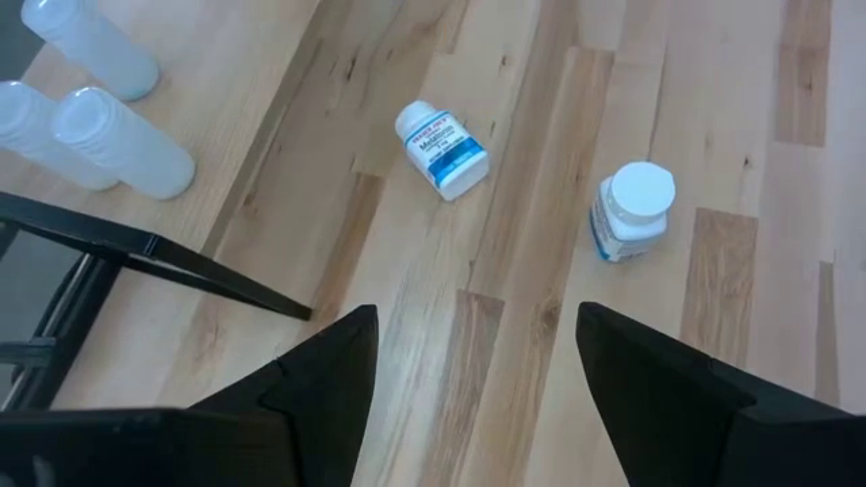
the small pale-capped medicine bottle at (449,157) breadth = 51 mm
